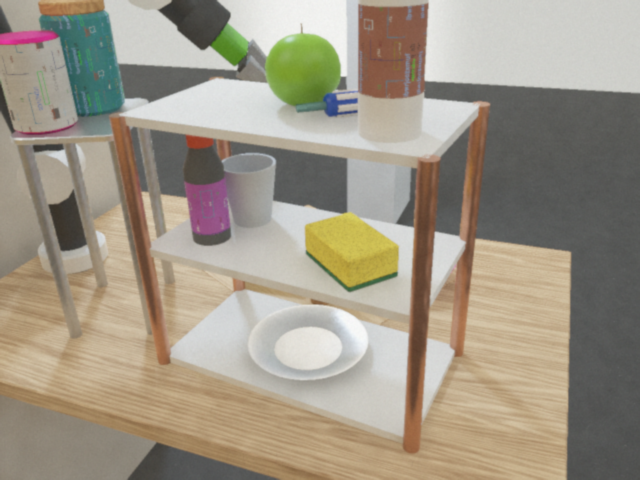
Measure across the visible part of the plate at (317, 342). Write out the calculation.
True size ≈ 15.7 cm
Opposite edges: (248, 342), (367, 342)
Apparent size = 367 − 248 = 119 px
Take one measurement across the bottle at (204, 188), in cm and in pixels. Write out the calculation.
True size ≈ 4.5 cm
Opposite edges: (186, 191), (225, 186)
Apparent size = √((225 − 186)² + (191 − 186)²) = 39 px
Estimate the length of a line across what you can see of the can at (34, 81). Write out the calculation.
True size ≈ 11.8 cm
Opposite edges: (23, 31), (46, 133)
Apparent size = √((46 − 23)² + (133 − 31)²) = 105 px
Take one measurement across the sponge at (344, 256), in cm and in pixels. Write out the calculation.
True size ≈ 7.1 cm
Opposite edges: (329, 275), (371, 227)
Apparent size = √((371 − 329)² + (275 − 227)²) = 64 px
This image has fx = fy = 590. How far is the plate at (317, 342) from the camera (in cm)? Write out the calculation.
Distance from the camera = focal length × true size ÷ apparent size = 590 × 15.7 ÷ 119 = 77.8 cm
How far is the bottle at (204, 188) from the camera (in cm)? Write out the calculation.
Distance from the camera = focal length × true size ÷ apparent size = 590 × 4.5 ÷ 39 = 68.1 cm
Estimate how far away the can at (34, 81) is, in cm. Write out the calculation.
Distance from the camera = focal length × true size ÷ apparent size = 590 × 11.8 ÷ 105 = 66.3 cm
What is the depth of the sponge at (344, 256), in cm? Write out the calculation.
Distance from the camera = focal length × true size ÷ apparent size = 590 × 7.1 ÷ 64 = 65.5 cm
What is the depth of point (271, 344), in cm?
79.6
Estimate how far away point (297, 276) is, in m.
0.648
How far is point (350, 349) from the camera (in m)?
0.775
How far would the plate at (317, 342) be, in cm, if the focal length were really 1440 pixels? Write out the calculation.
Distance from the camera = focal length × true size ÷ apparent size = 1440 × 15.7 ÷ 119 = 190.0 cm
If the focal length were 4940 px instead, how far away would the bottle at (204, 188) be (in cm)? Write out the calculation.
Distance from the camera = focal length × true size ÷ apparent size = 4940 × 4.5 ÷ 39 = 570.0 cm
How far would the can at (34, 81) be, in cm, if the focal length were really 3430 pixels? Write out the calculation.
Distance from the camera = focal length × true size ÷ apparent size = 3430 × 11.8 ÷ 105 = 385.5 cm
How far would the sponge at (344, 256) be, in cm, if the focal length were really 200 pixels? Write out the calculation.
Distance from the camera = focal length × true size ÷ apparent size = 200 × 7.1 ÷ 64 = 22.2 cm
